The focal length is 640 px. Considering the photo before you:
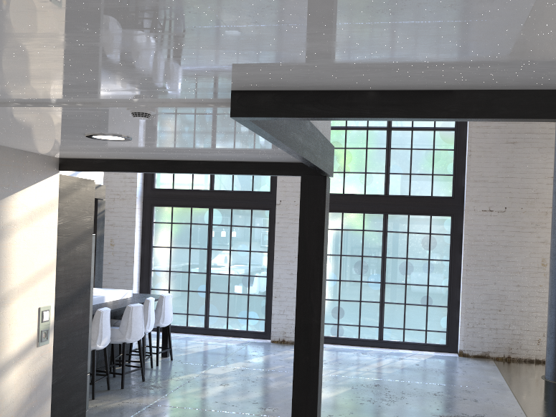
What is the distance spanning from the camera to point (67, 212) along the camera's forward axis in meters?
4.61

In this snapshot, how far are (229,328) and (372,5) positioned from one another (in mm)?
10090

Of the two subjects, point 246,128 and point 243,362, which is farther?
point 243,362

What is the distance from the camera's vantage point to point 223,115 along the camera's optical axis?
2448mm

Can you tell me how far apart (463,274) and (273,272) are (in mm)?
3049

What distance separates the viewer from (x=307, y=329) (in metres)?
3.81

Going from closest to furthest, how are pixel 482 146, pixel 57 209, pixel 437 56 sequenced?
pixel 437 56
pixel 57 209
pixel 482 146

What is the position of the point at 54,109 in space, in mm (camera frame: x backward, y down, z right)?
(-2491, -379, -859)

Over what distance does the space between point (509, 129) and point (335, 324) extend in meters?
4.16

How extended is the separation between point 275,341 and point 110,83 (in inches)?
348

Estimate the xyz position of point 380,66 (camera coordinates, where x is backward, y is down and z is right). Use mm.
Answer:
(-1641, -364, 263)

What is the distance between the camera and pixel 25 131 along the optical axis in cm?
315

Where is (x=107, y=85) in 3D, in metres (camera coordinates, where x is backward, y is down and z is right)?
(-2.02, -0.38, -0.53)

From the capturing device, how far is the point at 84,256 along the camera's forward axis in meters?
4.85

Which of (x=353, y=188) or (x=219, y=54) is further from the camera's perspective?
(x=353, y=188)

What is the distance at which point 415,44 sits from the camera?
4.74 feet

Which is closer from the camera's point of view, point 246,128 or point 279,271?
point 246,128

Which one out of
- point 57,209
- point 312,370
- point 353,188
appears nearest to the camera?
point 312,370

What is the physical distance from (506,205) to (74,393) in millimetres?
7239

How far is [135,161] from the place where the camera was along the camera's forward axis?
424 centimetres

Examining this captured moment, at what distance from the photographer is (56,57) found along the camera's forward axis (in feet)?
5.59

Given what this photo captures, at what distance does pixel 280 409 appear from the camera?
652 cm

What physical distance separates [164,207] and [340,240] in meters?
3.17
